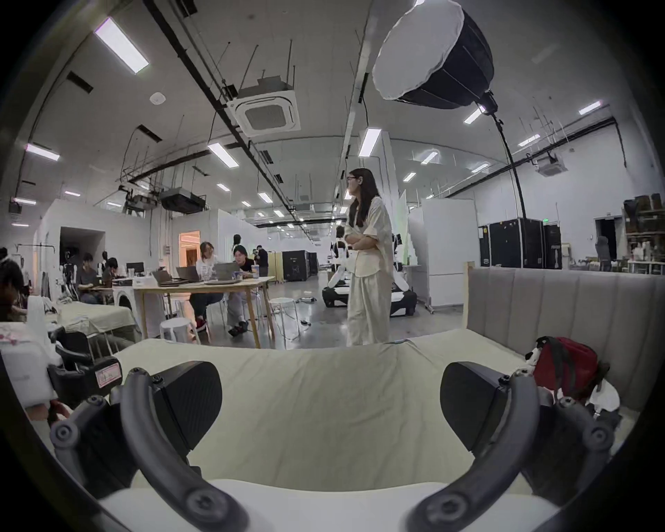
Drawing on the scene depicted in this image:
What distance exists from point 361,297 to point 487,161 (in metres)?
8.073

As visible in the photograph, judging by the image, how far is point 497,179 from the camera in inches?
186.53

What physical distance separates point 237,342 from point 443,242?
10.410 ft

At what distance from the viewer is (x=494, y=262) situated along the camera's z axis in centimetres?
322.5

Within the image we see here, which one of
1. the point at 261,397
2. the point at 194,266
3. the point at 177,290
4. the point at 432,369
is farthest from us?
the point at 194,266

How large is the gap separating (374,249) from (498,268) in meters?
0.821

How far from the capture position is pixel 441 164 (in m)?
6.000

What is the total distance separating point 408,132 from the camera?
5.077m

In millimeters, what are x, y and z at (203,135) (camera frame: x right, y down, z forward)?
(-3204, -3238, 3469)

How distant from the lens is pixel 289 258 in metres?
7.666

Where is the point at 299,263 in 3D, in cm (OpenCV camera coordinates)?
(-128.9, -9.6, 763.9)

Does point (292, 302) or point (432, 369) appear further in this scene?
point (292, 302)

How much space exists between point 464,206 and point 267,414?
3.431 m

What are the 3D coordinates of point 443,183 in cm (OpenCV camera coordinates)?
(419.6, -312.3, 629.9)

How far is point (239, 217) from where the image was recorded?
7425mm

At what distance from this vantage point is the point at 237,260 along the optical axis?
88.31 inches

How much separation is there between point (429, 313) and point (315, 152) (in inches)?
231.80

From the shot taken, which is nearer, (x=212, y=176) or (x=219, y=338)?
(x=219, y=338)

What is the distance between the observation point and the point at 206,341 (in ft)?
6.634

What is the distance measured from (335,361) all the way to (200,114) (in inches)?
201.11

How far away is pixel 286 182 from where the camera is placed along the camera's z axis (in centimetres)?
731.9

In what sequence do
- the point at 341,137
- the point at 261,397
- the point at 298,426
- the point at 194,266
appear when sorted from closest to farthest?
the point at 298,426
the point at 261,397
the point at 194,266
the point at 341,137

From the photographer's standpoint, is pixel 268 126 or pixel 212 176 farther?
pixel 212 176
